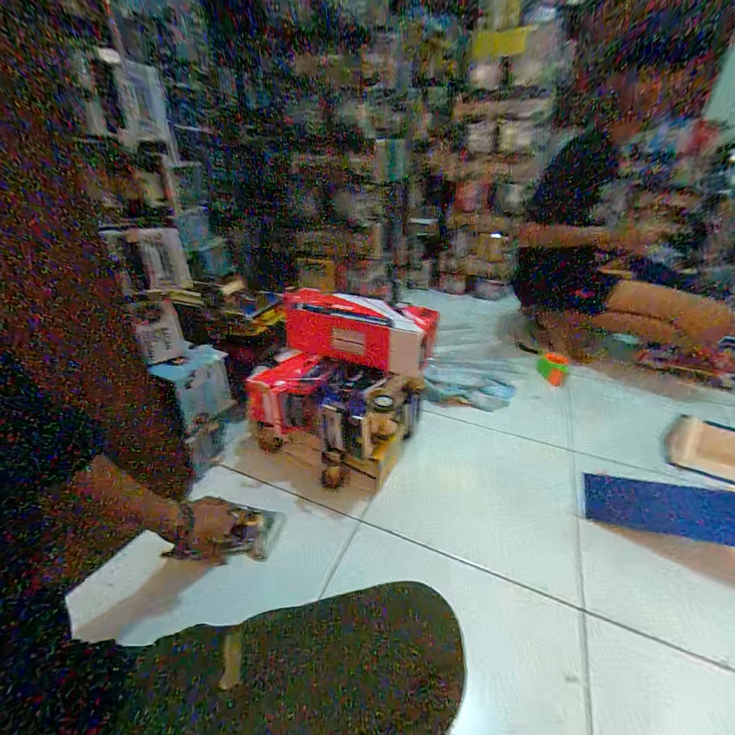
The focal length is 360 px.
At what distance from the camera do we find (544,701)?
48.5cm

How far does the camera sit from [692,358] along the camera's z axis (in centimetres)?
109.1

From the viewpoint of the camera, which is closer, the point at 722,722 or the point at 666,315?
the point at 722,722

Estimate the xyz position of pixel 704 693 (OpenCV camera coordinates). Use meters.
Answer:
(0.462, 0.447, 0.491)

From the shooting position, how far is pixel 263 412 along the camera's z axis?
721mm

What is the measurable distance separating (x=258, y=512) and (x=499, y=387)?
0.741m

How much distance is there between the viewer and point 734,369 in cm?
104.7

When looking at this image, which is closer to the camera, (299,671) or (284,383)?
(299,671)

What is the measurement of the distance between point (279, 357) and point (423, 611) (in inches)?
22.17

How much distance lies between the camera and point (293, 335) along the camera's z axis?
0.821 meters

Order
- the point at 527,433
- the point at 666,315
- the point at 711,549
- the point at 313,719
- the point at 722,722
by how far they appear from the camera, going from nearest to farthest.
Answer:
the point at 313,719 → the point at 722,722 → the point at 711,549 → the point at 527,433 → the point at 666,315

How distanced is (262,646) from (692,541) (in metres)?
0.730

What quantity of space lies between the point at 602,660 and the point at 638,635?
0.069m

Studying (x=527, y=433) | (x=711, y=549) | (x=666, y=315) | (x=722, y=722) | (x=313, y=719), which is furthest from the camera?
(x=666, y=315)

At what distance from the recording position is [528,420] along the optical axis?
951 millimetres

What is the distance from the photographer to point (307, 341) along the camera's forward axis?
814 mm

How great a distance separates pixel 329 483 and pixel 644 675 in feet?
1.879

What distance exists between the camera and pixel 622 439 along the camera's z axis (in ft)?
3.464

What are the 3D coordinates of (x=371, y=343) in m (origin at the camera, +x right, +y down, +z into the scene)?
(0.008, -0.050, 0.757)

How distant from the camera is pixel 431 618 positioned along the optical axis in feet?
1.353

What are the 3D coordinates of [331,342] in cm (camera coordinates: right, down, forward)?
(-7.9, -5.4, 78.4)

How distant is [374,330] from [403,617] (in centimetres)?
49.3

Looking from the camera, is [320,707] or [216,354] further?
[216,354]
